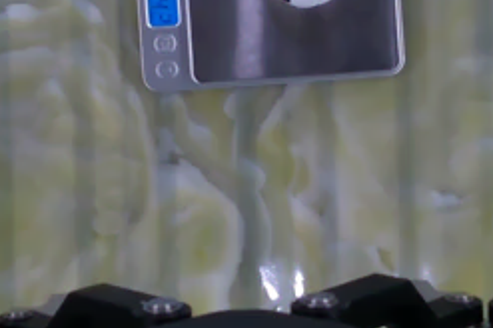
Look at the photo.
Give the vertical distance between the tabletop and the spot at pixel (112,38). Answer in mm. 0mm.
